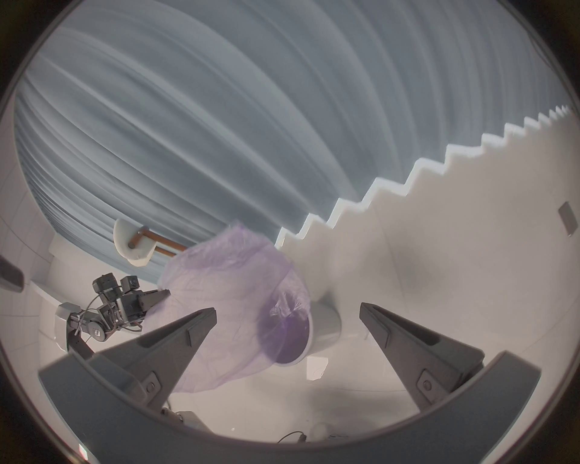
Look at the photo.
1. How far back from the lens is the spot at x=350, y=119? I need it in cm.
Maybe 41.4 centimetres.
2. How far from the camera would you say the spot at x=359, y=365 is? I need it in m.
Maybe 0.388 metres.
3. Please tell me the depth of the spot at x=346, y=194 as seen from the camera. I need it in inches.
That's 26.9 inches.
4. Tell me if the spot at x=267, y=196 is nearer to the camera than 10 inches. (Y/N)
N.
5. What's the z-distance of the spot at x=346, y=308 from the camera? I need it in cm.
It's about 51.7 centimetres away.
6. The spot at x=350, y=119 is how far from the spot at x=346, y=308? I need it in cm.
About 64.2 centimetres apart.
